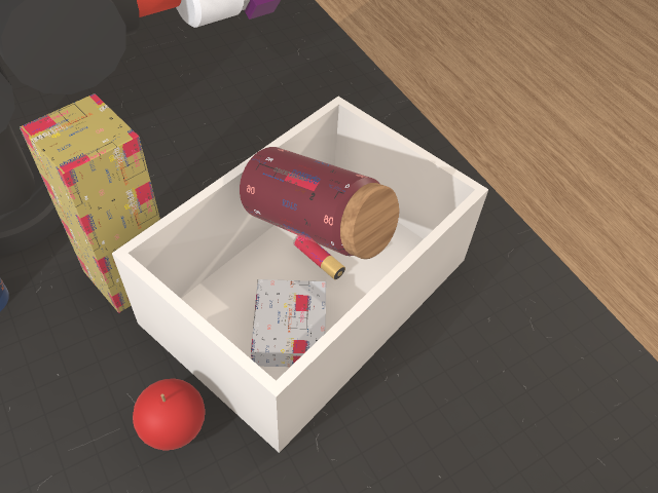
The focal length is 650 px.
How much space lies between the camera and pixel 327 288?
70.3cm

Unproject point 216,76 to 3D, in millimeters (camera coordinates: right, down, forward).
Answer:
(-157, -238, 915)

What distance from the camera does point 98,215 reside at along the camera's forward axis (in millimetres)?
568

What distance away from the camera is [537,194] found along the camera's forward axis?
204.5 centimetres

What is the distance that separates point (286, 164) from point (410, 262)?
0.148 m

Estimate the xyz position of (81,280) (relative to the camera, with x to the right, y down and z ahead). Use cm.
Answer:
(-26.1, 3.6, 69.9)

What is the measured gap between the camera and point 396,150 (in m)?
0.689

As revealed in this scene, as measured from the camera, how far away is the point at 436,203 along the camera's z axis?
69.6 centimetres

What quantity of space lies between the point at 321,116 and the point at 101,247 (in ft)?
0.859

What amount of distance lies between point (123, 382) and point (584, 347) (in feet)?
1.536

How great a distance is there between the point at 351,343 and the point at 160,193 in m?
0.334

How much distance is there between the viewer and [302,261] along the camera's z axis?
0.723 metres

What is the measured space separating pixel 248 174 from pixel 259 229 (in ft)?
0.380

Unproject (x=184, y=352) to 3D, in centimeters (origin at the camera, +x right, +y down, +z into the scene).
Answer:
(-13.4, 9.9, 61.1)

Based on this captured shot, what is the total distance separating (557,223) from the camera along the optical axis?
197.5 cm

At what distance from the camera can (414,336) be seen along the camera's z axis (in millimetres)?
674

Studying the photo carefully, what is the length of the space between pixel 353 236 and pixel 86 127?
23.8 cm

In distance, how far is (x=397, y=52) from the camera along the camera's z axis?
246.2 centimetres
